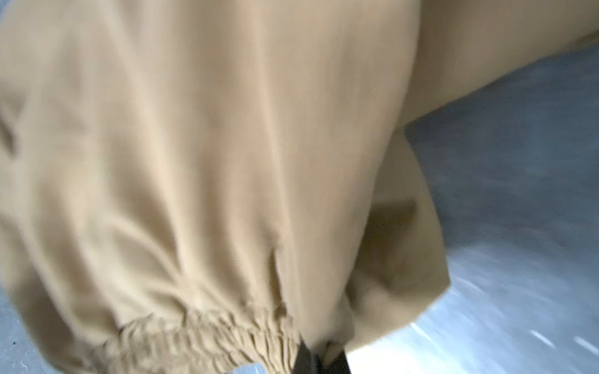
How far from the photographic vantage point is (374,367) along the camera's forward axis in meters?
0.138

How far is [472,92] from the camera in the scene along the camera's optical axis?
106mm

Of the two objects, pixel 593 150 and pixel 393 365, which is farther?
pixel 393 365

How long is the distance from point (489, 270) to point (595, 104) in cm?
6.6

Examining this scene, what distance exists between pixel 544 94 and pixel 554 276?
63mm

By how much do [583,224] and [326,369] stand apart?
100 mm

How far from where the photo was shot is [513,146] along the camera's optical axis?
0.331 ft

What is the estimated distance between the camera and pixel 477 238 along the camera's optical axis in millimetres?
109

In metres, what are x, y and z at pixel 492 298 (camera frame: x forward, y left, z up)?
(0.108, -0.079, -0.043)

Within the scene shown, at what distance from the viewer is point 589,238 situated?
9.1 cm

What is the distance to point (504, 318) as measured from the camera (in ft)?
0.349

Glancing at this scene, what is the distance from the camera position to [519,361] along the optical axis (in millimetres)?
105

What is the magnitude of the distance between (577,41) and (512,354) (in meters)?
0.111

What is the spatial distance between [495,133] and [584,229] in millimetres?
43

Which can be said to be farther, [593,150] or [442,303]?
[442,303]

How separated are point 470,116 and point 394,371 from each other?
0.380 feet

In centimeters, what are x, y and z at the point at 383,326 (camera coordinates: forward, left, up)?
(12.6, -3.9, -6.0)

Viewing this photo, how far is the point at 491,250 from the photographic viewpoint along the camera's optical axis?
107 millimetres

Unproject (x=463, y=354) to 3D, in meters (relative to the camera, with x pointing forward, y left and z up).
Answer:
(0.116, -0.071, -0.068)

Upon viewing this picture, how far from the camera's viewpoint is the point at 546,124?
3.74 inches

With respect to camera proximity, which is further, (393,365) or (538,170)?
(393,365)
